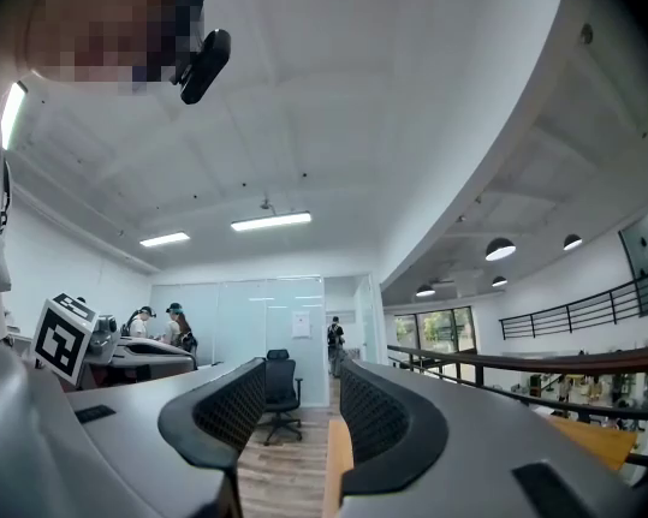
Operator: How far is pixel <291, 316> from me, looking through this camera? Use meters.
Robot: That's 3.214 meters.
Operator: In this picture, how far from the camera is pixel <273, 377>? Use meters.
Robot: 2.222 meters.
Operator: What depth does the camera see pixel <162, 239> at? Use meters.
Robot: Looks like 2.627 meters.
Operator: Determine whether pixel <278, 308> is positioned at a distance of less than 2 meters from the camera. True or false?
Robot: false
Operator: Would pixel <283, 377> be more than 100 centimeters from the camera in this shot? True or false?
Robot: true
